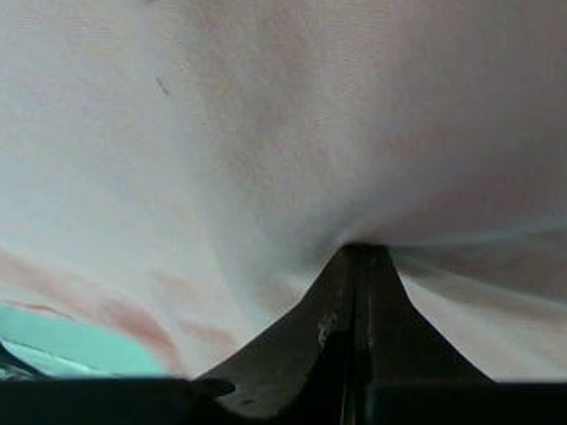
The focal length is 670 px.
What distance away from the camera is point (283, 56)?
107mm

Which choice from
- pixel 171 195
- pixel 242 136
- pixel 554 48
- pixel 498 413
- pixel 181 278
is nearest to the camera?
pixel 498 413

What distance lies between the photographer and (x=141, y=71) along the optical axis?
125 mm

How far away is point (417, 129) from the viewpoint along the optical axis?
10.5cm

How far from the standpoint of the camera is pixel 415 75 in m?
0.096

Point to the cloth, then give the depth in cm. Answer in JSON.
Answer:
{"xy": [520, 14], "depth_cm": 8.1}

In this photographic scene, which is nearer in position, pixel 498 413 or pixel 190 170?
pixel 498 413

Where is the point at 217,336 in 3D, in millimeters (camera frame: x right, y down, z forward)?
(-22, 42, 236)

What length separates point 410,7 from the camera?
88mm

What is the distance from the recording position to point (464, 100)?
0.316 ft

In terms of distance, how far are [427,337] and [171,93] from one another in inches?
2.60

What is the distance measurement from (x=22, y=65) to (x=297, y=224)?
63 mm

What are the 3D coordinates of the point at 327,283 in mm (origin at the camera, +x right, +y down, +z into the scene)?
(8, 12, 118)

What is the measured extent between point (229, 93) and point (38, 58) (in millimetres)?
41

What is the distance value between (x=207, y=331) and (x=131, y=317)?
4.1 centimetres

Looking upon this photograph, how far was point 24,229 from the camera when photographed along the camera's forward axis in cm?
22.3

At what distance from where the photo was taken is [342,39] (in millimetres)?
98

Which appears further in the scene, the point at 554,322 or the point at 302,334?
the point at 554,322
